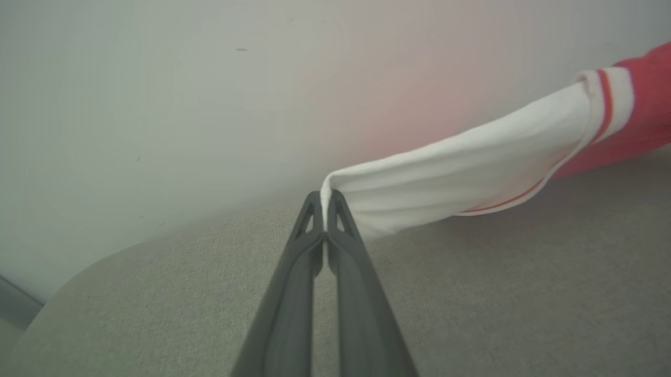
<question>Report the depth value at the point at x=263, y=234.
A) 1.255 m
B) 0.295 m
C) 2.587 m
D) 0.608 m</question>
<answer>B</answer>
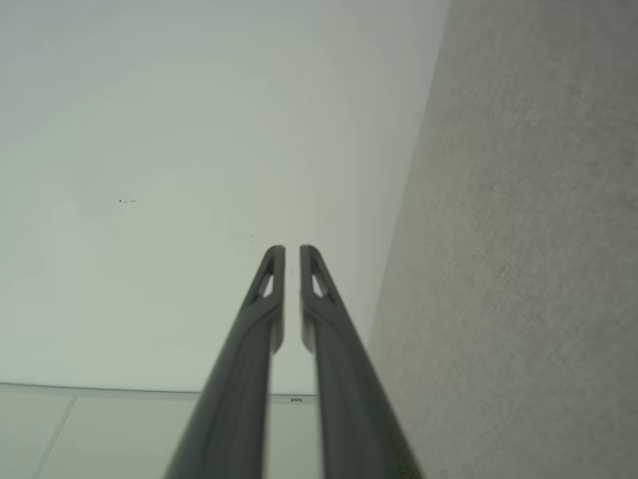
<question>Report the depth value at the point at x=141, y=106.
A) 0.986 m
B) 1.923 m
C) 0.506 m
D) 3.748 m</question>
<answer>C</answer>
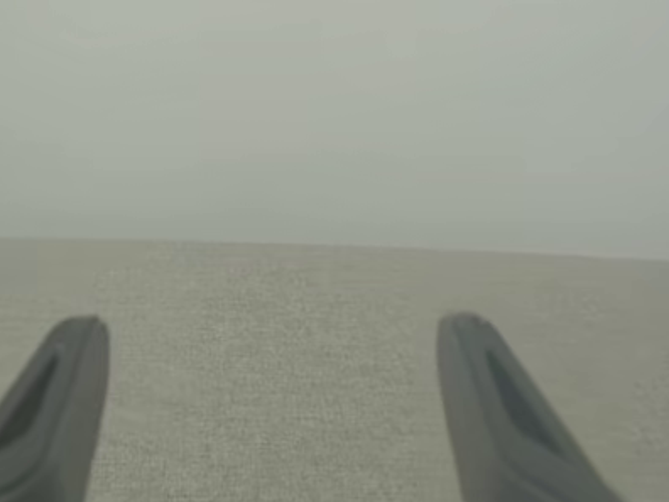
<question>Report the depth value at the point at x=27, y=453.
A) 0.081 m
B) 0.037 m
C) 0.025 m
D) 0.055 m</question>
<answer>A</answer>
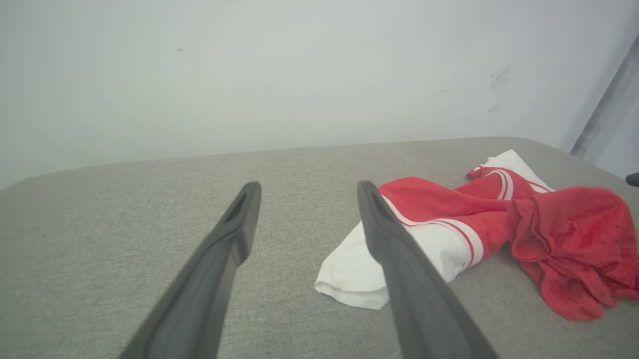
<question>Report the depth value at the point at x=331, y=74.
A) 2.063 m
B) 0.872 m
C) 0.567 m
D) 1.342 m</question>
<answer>C</answer>
